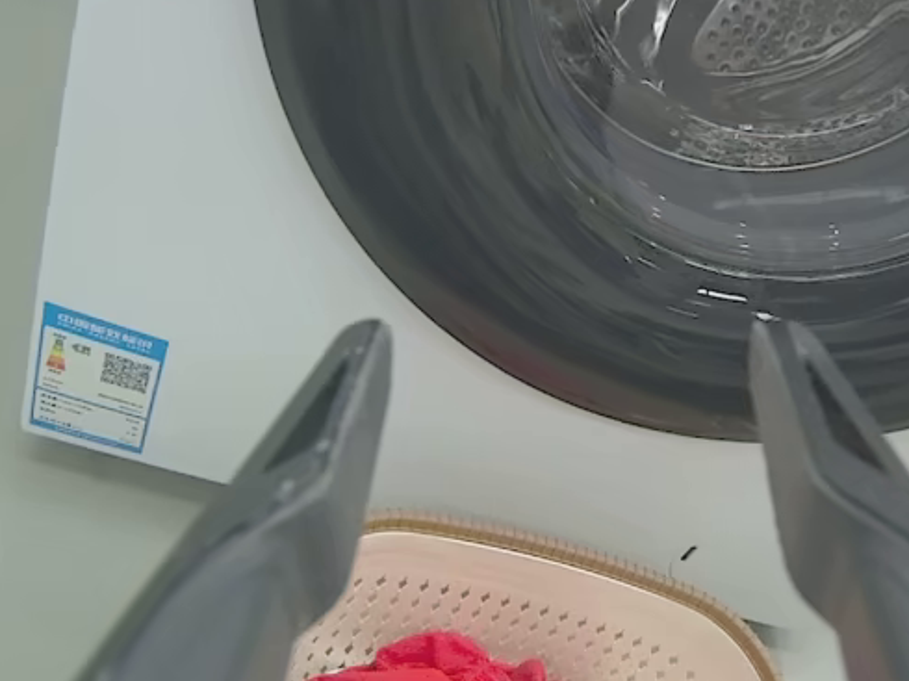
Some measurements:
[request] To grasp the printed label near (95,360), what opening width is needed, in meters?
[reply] ~0.070 m
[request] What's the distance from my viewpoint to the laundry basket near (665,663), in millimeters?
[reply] ~556 mm
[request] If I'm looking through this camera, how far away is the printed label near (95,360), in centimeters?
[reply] ~53.1 cm
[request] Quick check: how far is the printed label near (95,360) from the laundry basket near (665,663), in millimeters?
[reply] ~388 mm
